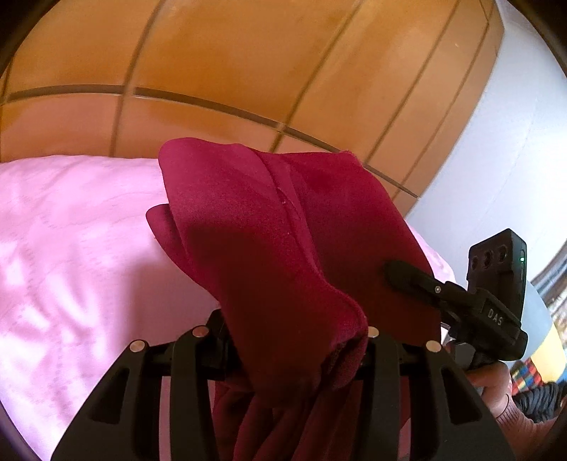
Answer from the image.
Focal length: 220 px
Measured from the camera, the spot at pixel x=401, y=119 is 64.2 centimetres away.
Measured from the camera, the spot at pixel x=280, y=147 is 55.9 centimetres away.
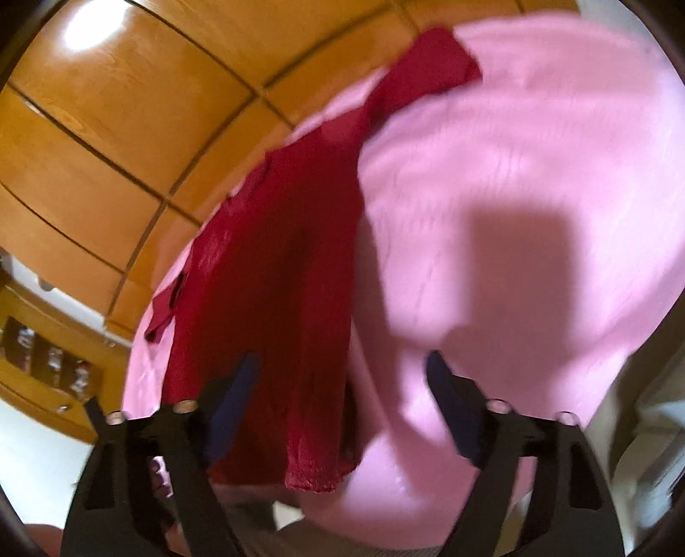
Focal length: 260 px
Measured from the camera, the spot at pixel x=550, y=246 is 12.0 centimetres away.
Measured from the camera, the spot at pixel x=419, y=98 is 26.3 centimetres away.
